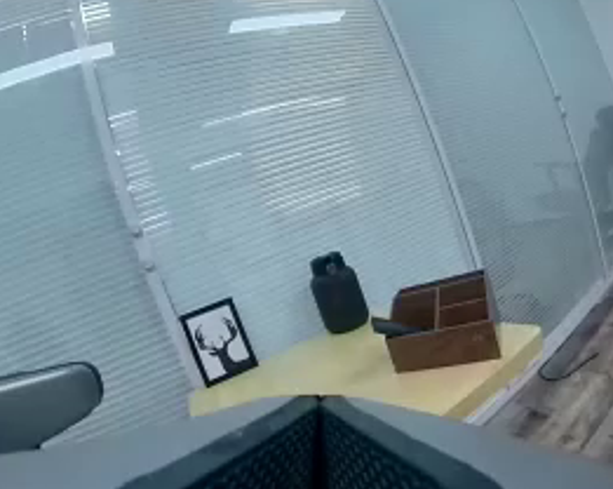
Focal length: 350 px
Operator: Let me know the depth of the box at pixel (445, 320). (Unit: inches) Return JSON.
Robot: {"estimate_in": 24.0}
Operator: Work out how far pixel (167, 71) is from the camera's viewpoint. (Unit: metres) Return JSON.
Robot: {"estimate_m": 0.960}
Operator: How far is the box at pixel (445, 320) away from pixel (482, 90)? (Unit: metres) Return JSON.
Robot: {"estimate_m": 1.286}
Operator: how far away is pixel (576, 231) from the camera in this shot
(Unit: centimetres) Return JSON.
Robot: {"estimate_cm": 160.5}
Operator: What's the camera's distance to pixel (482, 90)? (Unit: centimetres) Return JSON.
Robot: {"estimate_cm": 141.6}
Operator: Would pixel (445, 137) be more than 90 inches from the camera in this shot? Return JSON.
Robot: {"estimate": false}
